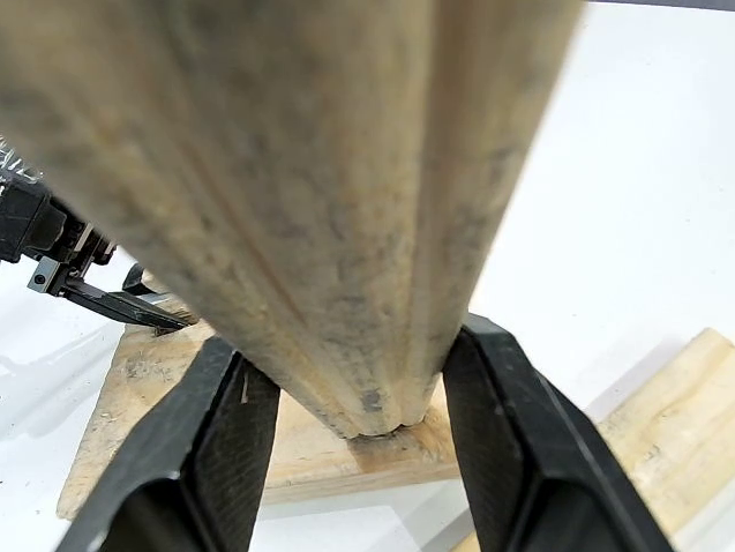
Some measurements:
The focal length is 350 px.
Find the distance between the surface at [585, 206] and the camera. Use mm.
183
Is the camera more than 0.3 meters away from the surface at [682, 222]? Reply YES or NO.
NO.
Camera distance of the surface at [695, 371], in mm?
119
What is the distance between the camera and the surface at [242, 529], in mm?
63
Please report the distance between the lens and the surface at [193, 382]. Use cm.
6.1
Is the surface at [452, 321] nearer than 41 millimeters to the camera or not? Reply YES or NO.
NO.
